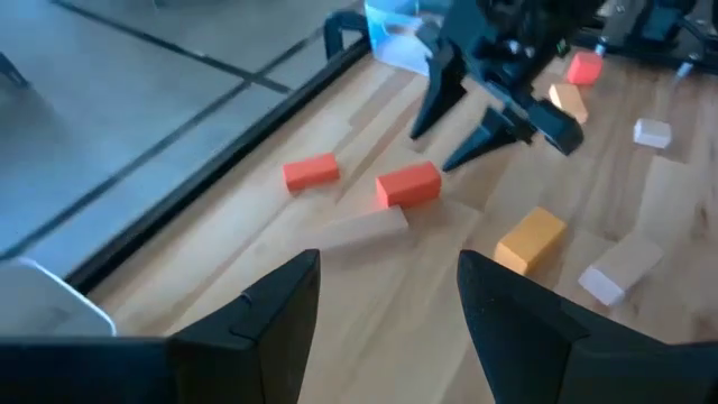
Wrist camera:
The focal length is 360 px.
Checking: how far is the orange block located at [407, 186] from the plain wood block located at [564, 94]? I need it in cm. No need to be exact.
27 cm

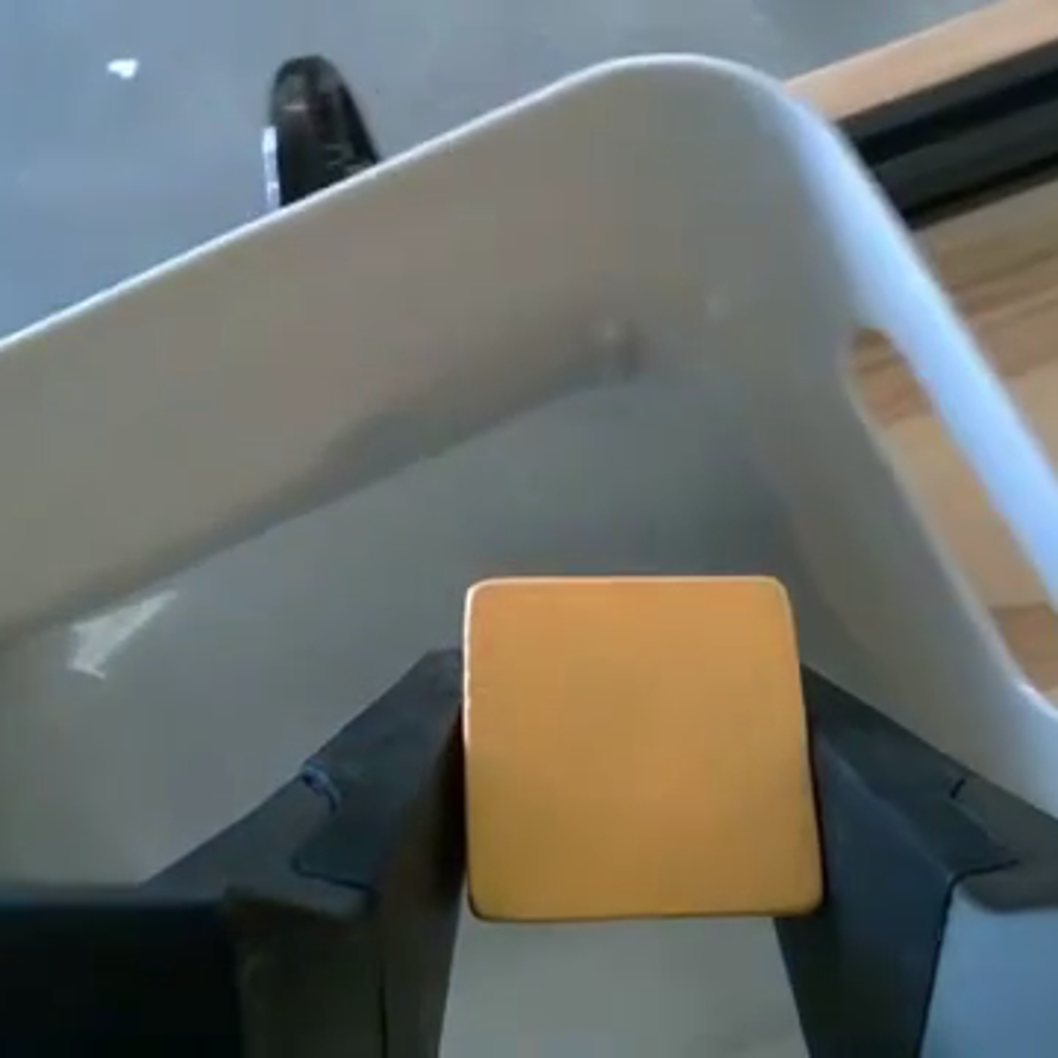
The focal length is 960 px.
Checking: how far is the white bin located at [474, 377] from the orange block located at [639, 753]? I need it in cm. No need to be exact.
11 cm

